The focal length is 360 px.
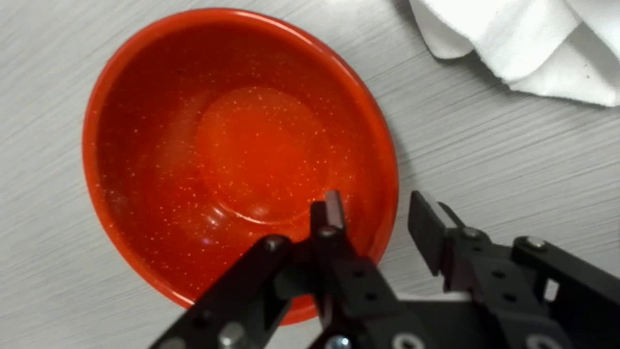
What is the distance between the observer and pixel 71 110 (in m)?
0.250

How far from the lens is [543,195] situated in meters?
0.192

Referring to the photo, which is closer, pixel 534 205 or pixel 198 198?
pixel 534 205

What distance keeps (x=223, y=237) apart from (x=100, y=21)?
0.157 metres

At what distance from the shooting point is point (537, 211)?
196 mm

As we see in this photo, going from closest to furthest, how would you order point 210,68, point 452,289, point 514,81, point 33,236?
point 452,289, point 514,81, point 210,68, point 33,236

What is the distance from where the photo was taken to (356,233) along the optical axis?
185 mm

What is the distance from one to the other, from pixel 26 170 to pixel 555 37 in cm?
35.2

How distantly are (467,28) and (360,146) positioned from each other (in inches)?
2.65

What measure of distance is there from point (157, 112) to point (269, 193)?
0.080m

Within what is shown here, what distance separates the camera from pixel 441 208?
0.149 metres

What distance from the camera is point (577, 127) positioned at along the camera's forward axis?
17.9 centimetres

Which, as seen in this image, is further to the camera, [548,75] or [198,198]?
[198,198]

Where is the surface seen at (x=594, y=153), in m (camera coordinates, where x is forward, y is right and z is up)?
(0.180, 0.144, 0.011)

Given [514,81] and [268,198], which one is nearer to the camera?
[514,81]

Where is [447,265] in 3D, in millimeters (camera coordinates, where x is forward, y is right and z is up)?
(137, 52, -35)

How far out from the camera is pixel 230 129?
0.216 meters

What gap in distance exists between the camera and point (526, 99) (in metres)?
0.181

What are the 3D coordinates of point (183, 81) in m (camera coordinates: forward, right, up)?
(0.191, -0.068, 0.051)

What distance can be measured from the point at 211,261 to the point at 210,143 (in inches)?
2.86

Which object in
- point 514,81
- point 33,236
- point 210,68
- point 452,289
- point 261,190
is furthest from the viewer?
point 33,236

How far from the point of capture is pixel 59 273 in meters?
0.305

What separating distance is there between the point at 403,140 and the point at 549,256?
10.3cm
